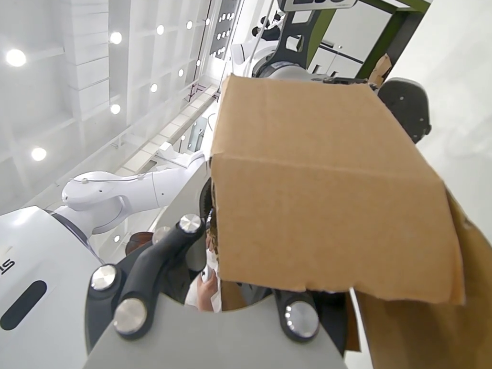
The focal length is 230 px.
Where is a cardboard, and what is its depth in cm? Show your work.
Location: (334, 201)
Edge pixels: (212, 181), (446, 197)
Size in the image = sqrt((446 - 212)^2 + (197 - 181)^2) = 235 px
Physical size ≈ 6.9 cm
Distance = focal length * physical size / size in the image = 230 * 6.9 / 235 = 6.8 cm
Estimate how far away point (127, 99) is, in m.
4.926
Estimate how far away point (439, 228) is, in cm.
6.1
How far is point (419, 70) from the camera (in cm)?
35.0
